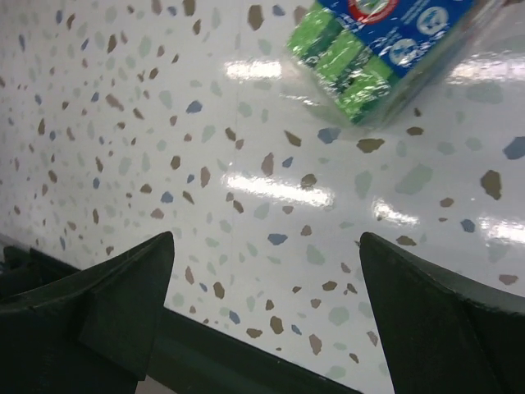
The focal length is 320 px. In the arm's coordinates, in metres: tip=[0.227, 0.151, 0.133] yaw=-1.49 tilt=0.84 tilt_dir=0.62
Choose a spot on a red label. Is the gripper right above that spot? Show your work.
Red label: pixel (365, 14)
Where the gripper would land: (345, 200)
Offset right in the image ≈ 0.029 m
Offset up in the image ≈ 0.107 m
Image right, in the arm's axes = (cos(yaw), sin(yaw)) = (cos(-1.49), sin(-1.49)) = (0.081, -0.997)
Image up, in the arm's axes = (-sin(yaw), cos(yaw)) = (0.997, 0.081)
Move = offset right · image right + offset up · image up = 0.029 · (0.081, -0.997) + 0.107 · (0.997, 0.081) = (0.109, -0.020) m
New position = tip + move = (0.227, 0.151) + (0.109, -0.020) = (0.336, 0.131) m
Length of the move = √(0.109² + (-0.020)²) = 0.111 m
Lined up (within 0.02 m)? 0.111 ≥ 0.02, so no
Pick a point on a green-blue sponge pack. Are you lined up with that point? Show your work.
Green-blue sponge pack: pixel (371, 52)
Where the gripper would land: (345, 200)
Offset right in the image ≈ 0.032 m
Offset up in the image ≈ 0.089 m
Image right, in the arm's axes = (cos(yaw), sin(yaw)) = (cos(-1.49), sin(-1.49)) = (0.081, -0.997)
Image up, in the arm's axes = (-sin(yaw), cos(yaw)) = (0.997, 0.081)
Move = offset right · image right + offset up · image up = 0.032 · (0.081, -0.997) + 0.089 · (0.997, 0.081) = (0.091, -0.025) m
New position = tip + move = (0.227, 0.151) + (0.091, -0.025) = (0.318, 0.126) m
Length of the move = √(0.091² + (-0.025)²) = 0.094 m
Lined up (within 0.02 m)? 0.094 ≥ 0.02, so no
